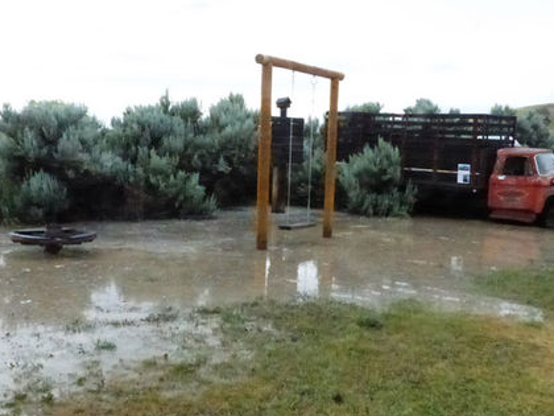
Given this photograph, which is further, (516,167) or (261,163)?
(516,167)

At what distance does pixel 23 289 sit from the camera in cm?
688

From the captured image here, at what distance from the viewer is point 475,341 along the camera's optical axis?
206 inches

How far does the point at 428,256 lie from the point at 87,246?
183 inches

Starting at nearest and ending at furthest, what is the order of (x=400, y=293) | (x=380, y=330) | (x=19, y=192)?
(x=380, y=330)
(x=400, y=293)
(x=19, y=192)

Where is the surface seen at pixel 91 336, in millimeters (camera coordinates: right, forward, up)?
(-1436, 5346, -993)

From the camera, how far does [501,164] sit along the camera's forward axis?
43.4 feet

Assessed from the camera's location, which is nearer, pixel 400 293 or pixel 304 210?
pixel 400 293

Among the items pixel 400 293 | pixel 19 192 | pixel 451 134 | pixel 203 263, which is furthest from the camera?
pixel 451 134

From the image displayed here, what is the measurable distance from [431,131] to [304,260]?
6.49m

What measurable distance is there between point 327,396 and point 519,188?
9.92 metres

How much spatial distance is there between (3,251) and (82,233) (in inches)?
41.1

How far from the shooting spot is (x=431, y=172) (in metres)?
14.3

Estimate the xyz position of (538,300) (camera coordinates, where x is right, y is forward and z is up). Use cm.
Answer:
(260, 674, -92)

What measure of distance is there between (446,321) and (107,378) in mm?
2906

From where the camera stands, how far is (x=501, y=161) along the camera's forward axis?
1322 centimetres

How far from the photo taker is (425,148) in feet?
47.1

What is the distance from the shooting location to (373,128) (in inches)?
593

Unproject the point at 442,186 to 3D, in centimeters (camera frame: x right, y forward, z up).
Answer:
(340, 1408, 43)

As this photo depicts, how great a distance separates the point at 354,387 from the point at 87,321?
8.39 ft

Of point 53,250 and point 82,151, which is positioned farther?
point 82,151

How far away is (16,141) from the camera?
12.1m

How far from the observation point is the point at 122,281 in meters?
7.28
